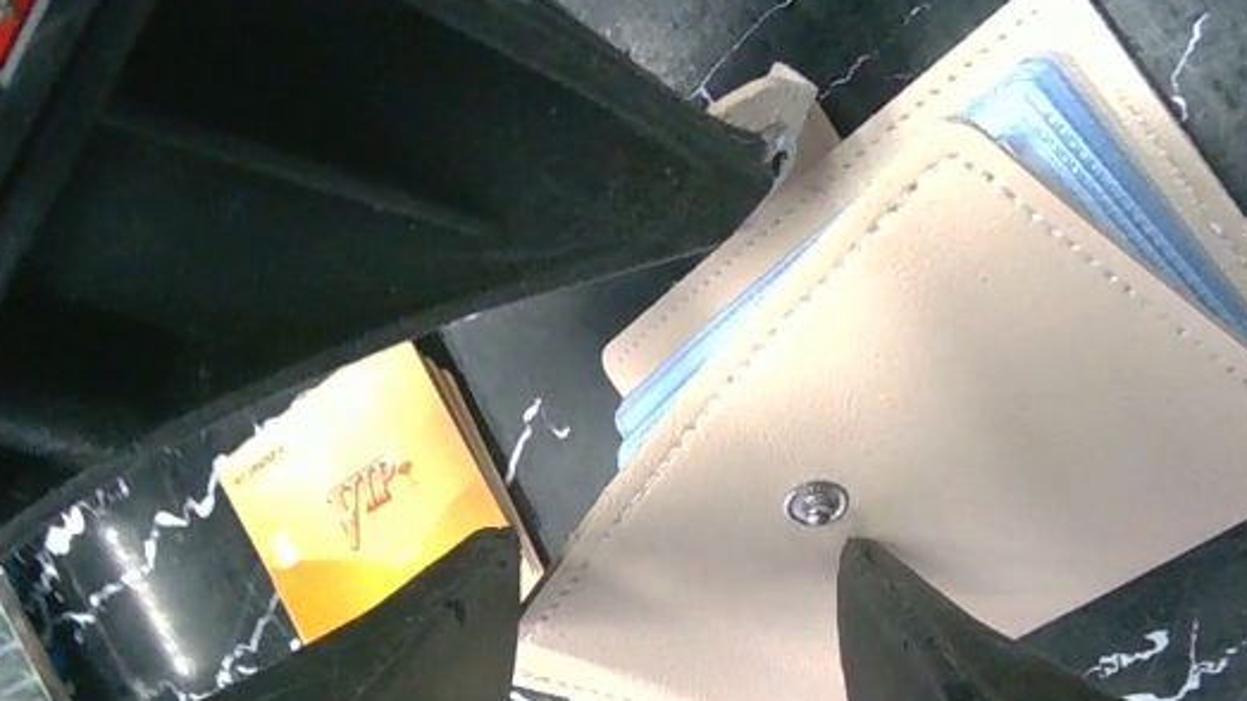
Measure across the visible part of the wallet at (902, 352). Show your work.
Real span ≈ 9.8 cm
Edge pixels: (585, 519), (1219, 187)
Span in pixels = √((1219 - 585)² + (519 - 187)²) = 716 px
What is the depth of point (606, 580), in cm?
14.5
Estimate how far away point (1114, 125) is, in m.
0.137
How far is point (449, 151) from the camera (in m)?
0.112
